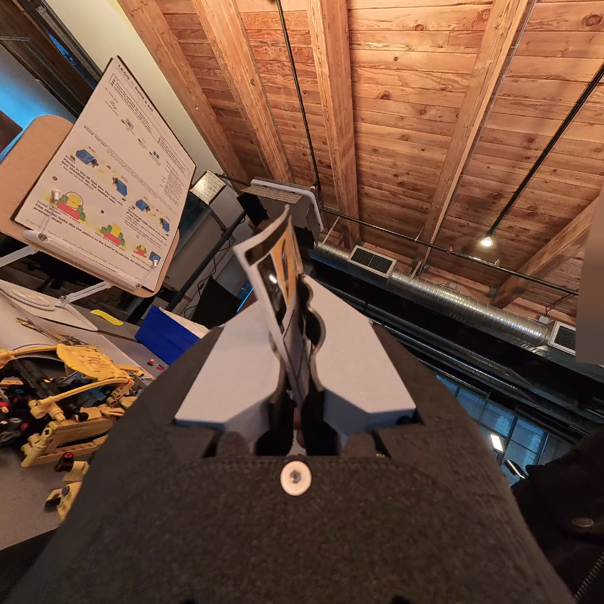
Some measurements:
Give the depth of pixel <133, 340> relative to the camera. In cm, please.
67.9 cm.

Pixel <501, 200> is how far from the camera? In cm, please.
272.6 cm.

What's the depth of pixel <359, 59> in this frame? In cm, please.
230.7 cm.

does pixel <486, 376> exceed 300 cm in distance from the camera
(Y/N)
Y.

